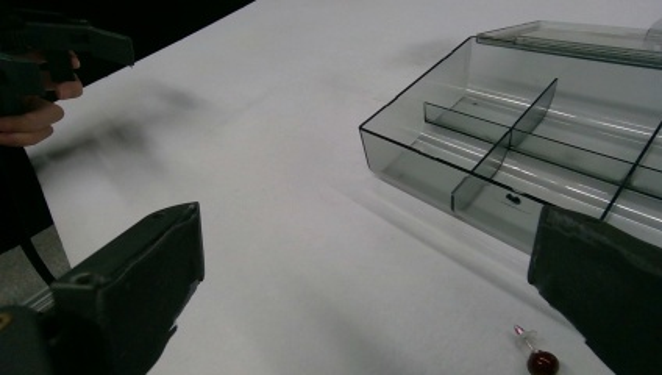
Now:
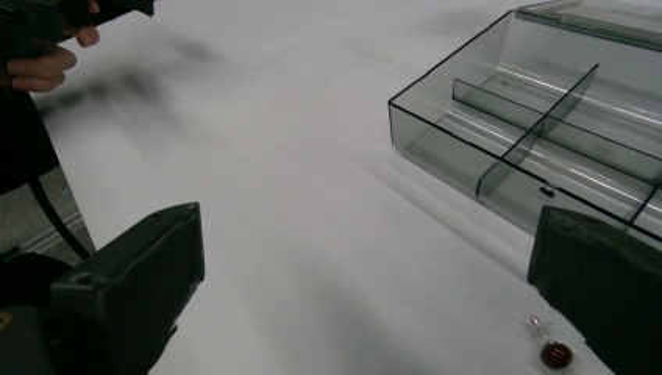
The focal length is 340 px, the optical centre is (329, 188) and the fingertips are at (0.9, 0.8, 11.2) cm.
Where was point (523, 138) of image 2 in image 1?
[492, 151]
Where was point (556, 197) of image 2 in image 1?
[522, 203]
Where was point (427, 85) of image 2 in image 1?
[396, 109]
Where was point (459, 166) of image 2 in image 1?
[435, 184]
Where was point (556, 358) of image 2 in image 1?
[543, 367]
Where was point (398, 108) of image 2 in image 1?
[370, 133]
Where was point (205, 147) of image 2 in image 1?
[189, 188]
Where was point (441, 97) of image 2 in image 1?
[413, 120]
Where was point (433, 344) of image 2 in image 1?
[419, 363]
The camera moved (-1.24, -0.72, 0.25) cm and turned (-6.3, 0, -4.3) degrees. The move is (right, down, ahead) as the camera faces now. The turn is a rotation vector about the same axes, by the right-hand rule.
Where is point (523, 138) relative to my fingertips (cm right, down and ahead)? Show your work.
Same point in image 1: (492, 151)
Lens distortion: small
With the camera's turn undone = (492, 151) rotated by (6.3, 0, 4.3) degrees = (498, 125)
Parallax in x = 498 - 523 = -25 px
Pixels from centre = 498 - 329 = 169 px
Depth = (focal length * move right - pixels from centre * move ahead) / parallax = (340 * (-1.24) - 169 * 0.25) / (-25) = (-421.6 - 42.25) / (-25) = -463.85 / (-25) = 18.6 cm
Right of the camera = (x - centre x) * depth / focal length = (523 - 329) * 18.6 / 340 = 10.6 cm
Down from the camera = (y - centre y) * depth / focal length = (138 - 188) * 18.6 / 340 = -2.7 cm
From the fingertips = (right, down, depth) - fingertips = (10.6, -2.7, 18.6) - (0.9, 0.8, 11.2) = (9.7, -3.5, 7.4) cm
If I closed now, would that point be between the fingertips? no
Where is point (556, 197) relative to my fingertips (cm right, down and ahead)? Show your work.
Same point in image 1: (522, 203)
Lens distortion: small
With the camera's turn undone = (522, 203) rotated by (6.3, 0, 4.3) degrees = (522, 180)
Parallax in x = 522 - 556 = -34 px
Pixels from centre = 522 - 329 = 193 px
Depth = (focal length * move right - pixels from centre * move ahead) / parallax = (340 * (-1.24) - 193 * 0.25) / (-34) = (-421.6 - 48.25) / (-34) = -469.85 / (-34) = 13.8 cm
Right of the camera = (x - centre x) * depth / focal length = (556 - 329) * 13.8 / 340 = 9.2 cm
Down from the camera = (y - centre y) * depth / focal length = (197 - 188) * 13.8 / 340 = 0.4 cm
From the fingertips = (right, down, depth) - fingertips = (9.2, 0.4, 13.8) - (0.9, 0.8, 11.2) = (8.3, -0.4, 2.6) cm
If I closed now, would that point be between the fingertips? no
